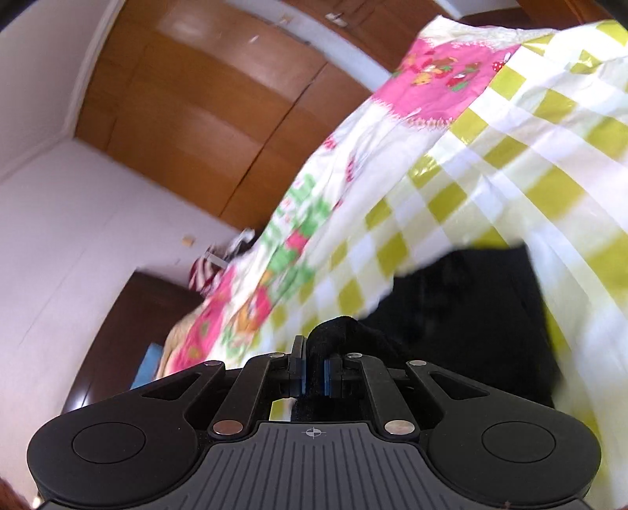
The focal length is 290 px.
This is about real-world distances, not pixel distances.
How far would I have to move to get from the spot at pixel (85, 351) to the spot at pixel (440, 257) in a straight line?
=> about 1.705 meters
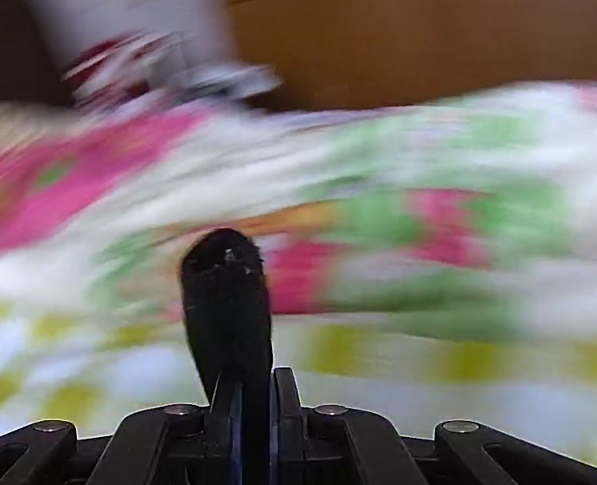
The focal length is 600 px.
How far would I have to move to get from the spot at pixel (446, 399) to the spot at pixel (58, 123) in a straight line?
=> about 1.121 meters
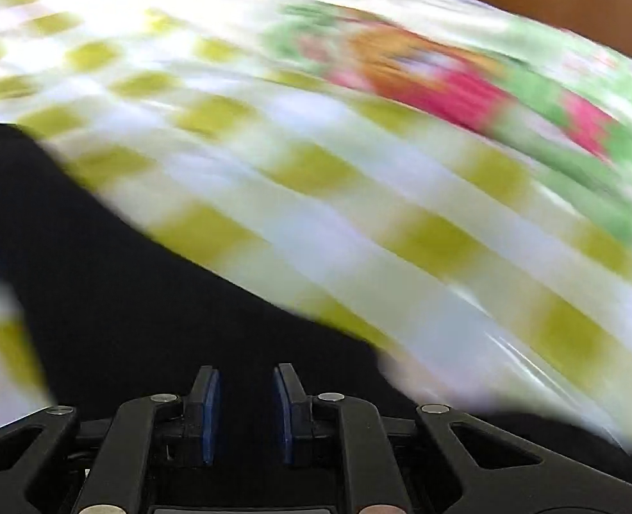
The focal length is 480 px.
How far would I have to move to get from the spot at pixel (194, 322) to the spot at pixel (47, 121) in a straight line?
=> about 0.279 meters
